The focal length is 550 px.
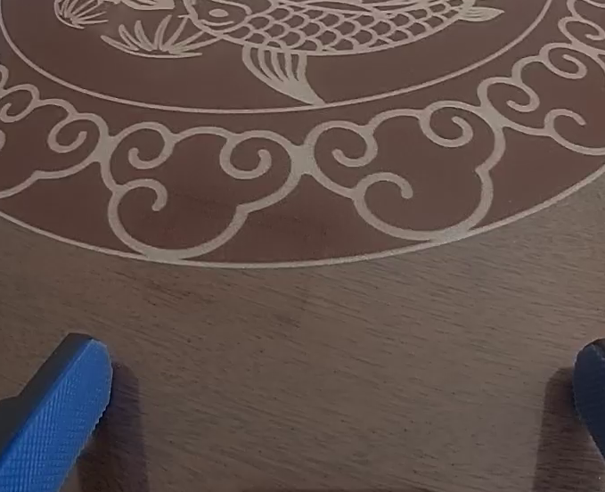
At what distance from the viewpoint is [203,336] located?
0.408 feet

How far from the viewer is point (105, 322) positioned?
0.416ft

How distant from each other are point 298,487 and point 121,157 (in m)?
0.10

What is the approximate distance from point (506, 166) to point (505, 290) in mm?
38

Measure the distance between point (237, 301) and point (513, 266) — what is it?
67mm

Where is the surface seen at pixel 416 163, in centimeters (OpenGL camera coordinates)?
(3.1, 2.2, -14.5)

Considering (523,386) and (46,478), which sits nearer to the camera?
(46,478)

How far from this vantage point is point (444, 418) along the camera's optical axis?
11.2 centimetres

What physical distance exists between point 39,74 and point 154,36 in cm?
4.5

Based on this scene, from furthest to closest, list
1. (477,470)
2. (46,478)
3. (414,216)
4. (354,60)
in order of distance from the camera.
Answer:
(354,60)
(414,216)
(477,470)
(46,478)

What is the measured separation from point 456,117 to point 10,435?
13.9 centimetres

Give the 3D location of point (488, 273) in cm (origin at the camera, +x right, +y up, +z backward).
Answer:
(4.5, -0.7, -12.8)

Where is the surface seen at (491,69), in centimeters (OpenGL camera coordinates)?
(6.1, 5.6, -16.3)

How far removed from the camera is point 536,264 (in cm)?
12.8

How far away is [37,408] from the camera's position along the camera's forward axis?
0.279 ft

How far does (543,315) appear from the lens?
121 millimetres

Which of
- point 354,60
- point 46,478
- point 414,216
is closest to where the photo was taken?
point 46,478

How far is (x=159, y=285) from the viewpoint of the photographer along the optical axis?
131 millimetres

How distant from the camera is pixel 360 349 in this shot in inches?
4.75

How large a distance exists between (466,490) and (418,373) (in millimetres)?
28

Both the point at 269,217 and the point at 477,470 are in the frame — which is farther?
the point at 269,217

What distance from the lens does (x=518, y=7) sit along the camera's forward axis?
0.18m

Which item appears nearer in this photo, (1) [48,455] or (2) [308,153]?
(1) [48,455]
